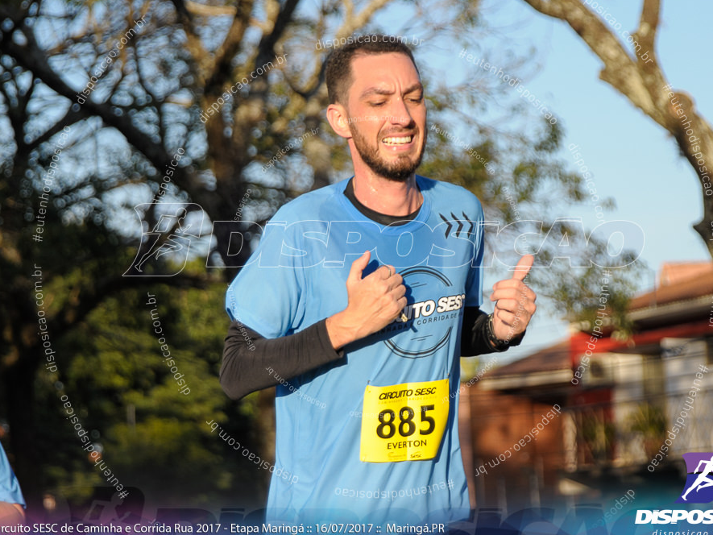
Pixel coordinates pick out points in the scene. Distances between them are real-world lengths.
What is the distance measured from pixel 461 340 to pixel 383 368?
458 mm

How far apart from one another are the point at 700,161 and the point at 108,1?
4973mm

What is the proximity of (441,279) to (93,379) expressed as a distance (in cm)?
1643

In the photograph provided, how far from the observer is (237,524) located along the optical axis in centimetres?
602

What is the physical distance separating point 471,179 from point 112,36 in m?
3.73

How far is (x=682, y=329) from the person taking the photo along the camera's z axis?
65.1 feet

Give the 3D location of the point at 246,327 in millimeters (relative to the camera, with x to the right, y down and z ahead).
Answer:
(-286, 155, 4535)

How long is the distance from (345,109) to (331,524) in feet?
4.18

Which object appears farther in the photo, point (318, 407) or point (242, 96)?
point (242, 96)

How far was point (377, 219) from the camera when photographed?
16.3 ft

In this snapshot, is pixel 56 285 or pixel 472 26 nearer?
pixel 472 26

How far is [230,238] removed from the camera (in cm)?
984

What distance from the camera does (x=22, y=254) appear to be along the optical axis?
14417 millimetres

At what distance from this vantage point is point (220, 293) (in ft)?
62.1

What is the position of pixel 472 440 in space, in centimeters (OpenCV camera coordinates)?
(164, 244, 2465)

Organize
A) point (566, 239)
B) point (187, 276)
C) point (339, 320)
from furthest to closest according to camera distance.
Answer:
point (187, 276) → point (566, 239) → point (339, 320)

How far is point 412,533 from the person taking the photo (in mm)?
4510

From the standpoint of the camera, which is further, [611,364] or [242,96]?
[611,364]

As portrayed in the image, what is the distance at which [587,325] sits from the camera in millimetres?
10593

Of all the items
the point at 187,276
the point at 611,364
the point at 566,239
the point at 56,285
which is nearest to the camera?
the point at 566,239

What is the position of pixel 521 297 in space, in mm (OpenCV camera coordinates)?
(433, 79, 4581)

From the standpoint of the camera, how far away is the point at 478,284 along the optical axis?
17.2 ft

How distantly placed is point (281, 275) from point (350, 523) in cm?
67
